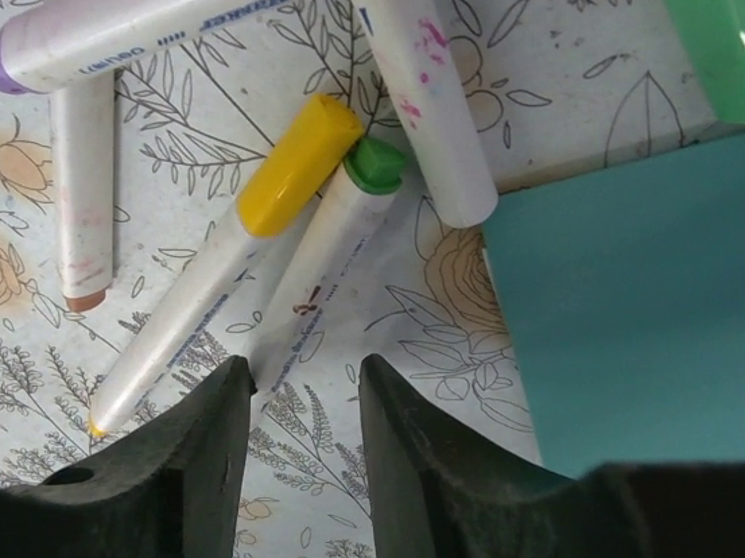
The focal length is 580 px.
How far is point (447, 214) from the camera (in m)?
0.117
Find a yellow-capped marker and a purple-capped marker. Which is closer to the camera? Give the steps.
Yellow-capped marker: at (297, 163), depth ≈ 11.4 cm
Purple-capped marker: at (175, 11), depth ≈ 8.9 cm
Comparison: 8.9 < 11.4
Closer: purple-capped marker
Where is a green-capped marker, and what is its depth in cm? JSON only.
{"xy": [324, 254], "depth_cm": 12.4}
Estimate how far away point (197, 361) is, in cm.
16.5
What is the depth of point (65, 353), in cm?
17.2
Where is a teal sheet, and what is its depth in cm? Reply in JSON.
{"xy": [701, 274], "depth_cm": 12.1}
